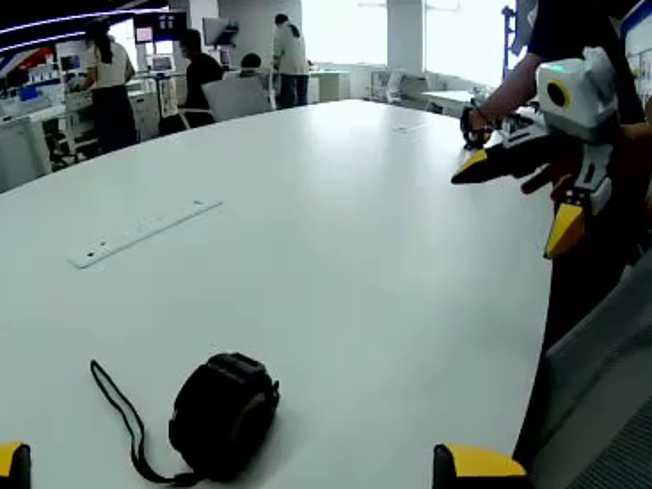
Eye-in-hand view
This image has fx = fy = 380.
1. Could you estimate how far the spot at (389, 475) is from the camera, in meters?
0.253 m
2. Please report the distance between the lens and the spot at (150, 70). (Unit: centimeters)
327.2 cm
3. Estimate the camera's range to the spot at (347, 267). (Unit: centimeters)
50.9 cm
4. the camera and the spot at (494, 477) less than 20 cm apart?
yes
